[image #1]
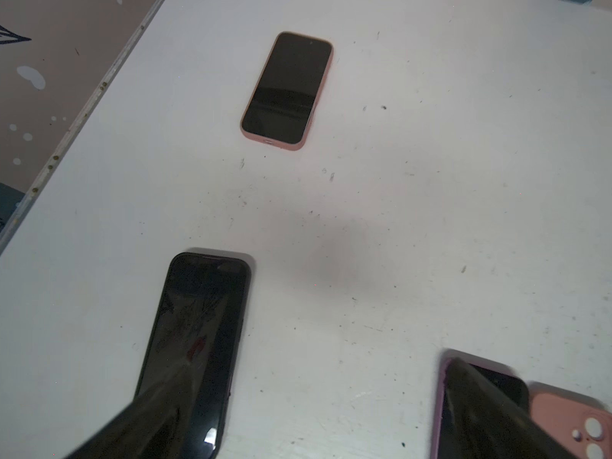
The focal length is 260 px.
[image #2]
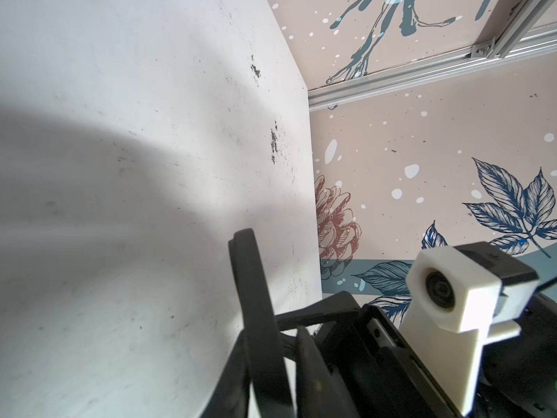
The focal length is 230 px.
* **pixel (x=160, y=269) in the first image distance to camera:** 252 mm
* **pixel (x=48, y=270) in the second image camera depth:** 88 mm
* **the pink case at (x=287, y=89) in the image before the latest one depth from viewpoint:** 299 mm
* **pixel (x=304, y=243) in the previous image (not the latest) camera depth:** 257 mm
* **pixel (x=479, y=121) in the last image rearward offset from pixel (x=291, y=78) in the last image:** 75 mm
